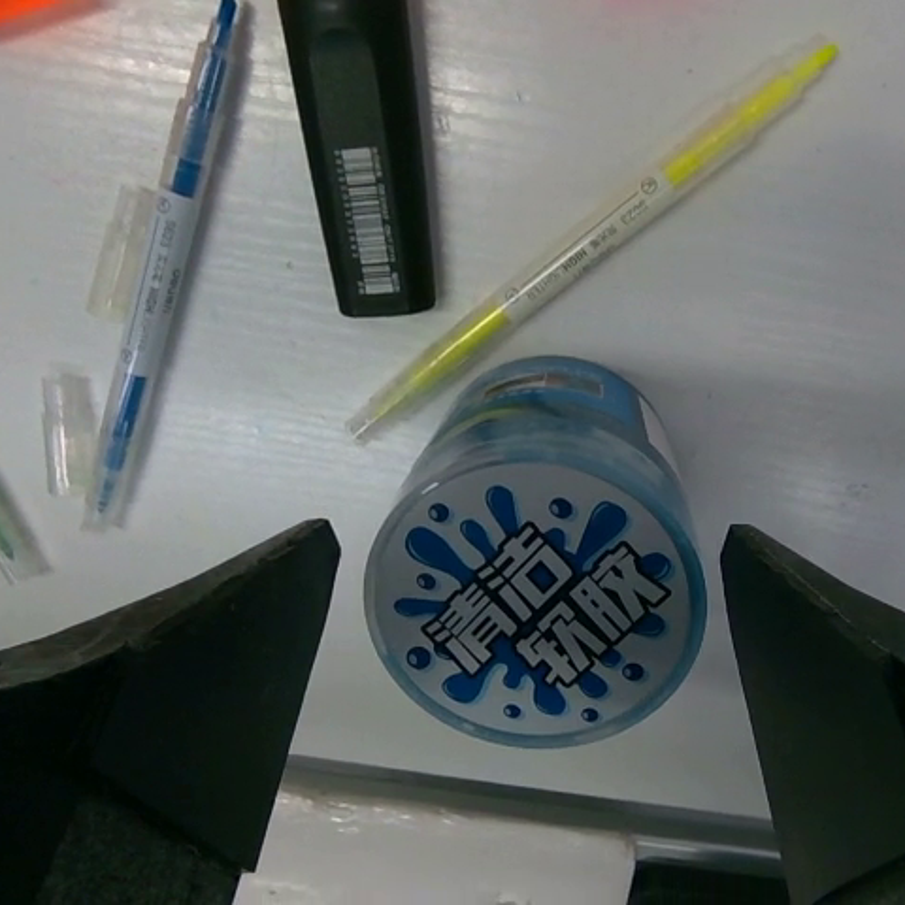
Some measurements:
Please say if the blue pen near x=155, y=283 is on the left or right of the tool.
A) right
B) left
-> B)
What's the distance between the gripper's fingertips and the yellow pen near x=606, y=227?
A) 0.077m
B) 0.045m
-> A)
Looking at the image, is the black highlighter near x=359, y=151 situated on the gripper's left or right?
A) right
B) left
-> B)
In this image, how far are the gripper's fingertips from the round blue pot near x=534, y=613?
-> 0.018m.
what's the forward distance to the black highlighter near x=359, y=151 from the fingertips along the approach axis
A) 0.072m
B) 0.151m
C) 0.319m
-> A)
